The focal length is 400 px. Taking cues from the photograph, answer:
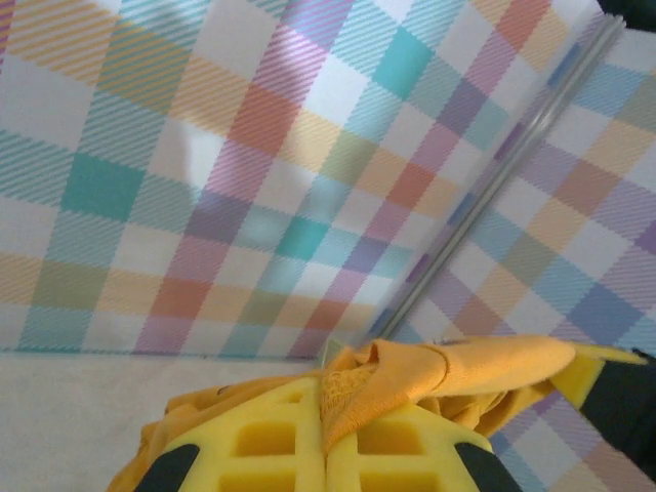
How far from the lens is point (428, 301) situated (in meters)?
1.002

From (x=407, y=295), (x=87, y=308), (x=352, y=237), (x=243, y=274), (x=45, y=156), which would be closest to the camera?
(x=45, y=156)

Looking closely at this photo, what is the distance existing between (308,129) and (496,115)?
0.414 metres

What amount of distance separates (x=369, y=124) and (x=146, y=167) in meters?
0.362

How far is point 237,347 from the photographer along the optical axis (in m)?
0.863

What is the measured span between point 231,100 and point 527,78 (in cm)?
58.7

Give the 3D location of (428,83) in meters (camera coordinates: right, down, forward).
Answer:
(0.184, -0.282, 0.688)

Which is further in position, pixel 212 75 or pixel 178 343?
pixel 178 343

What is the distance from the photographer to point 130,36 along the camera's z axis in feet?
1.532

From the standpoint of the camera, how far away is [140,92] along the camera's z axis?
50.6cm

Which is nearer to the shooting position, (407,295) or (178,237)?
(178,237)

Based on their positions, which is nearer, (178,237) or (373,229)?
(178,237)

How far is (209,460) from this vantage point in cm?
5.8

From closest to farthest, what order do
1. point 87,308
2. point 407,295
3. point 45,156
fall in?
point 45,156 < point 87,308 < point 407,295

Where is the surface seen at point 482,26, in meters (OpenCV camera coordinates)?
(0.268, -0.370, 0.666)

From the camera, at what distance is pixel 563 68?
2.637 feet

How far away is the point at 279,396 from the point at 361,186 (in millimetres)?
701

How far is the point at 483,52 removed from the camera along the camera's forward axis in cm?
69.9

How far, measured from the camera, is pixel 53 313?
62.7 cm

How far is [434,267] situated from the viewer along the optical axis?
97.6 centimetres

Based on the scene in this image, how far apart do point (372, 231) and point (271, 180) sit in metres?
0.271

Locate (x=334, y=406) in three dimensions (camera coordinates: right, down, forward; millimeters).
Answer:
(2, 27, 69)

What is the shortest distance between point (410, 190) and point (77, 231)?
0.594 m
